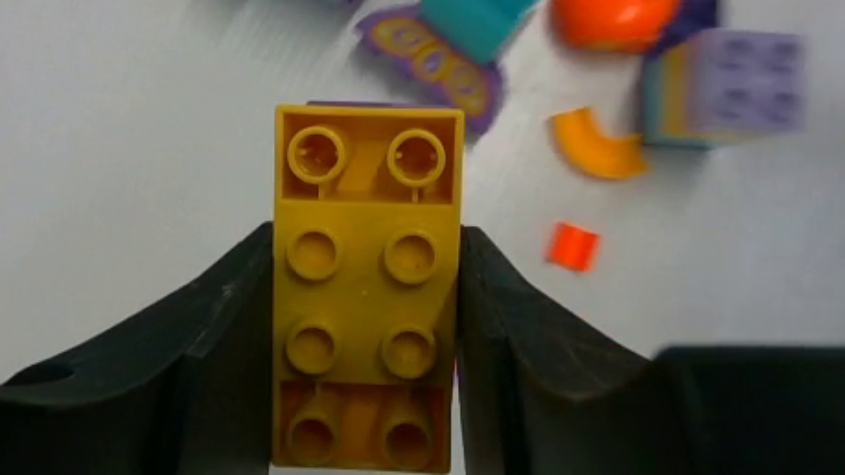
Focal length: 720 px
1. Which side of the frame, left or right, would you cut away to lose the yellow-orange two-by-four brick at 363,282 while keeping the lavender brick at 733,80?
left
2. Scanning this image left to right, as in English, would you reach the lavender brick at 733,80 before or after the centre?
after
